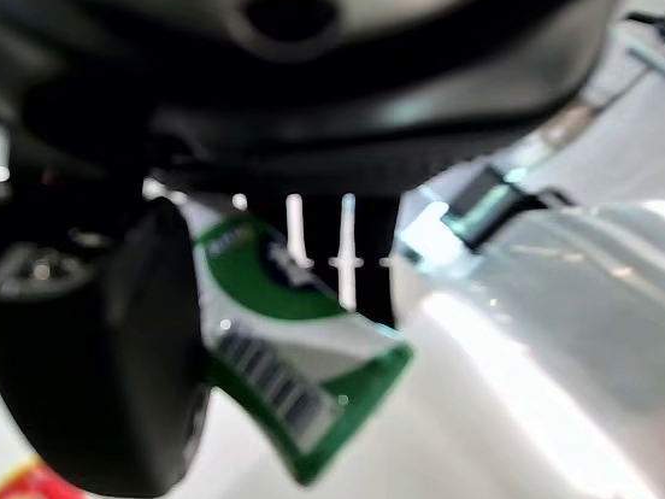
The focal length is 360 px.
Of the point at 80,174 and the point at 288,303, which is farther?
the point at 288,303

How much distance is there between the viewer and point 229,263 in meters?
0.097

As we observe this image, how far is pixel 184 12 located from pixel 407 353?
7.8 cm

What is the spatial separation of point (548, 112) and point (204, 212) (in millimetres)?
85

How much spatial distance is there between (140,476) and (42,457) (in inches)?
0.67

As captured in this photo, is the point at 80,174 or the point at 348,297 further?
the point at 348,297

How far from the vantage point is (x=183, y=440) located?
0.240 feet

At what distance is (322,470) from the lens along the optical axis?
0.236ft

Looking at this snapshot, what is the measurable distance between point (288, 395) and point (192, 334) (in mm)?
26

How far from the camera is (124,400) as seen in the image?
2.31 inches

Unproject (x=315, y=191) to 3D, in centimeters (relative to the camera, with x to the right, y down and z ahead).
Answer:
(-0.3, -1.1, 6.9)

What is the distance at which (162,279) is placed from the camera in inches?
2.50

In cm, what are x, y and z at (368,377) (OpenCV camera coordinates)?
(0.8, 3.0, 8.3)

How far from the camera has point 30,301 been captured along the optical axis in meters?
0.049

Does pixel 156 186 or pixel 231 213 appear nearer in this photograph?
pixel 156 186

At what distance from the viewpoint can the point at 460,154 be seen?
6.5 cm

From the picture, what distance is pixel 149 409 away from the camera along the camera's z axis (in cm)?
6.3

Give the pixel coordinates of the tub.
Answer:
(281, 370)
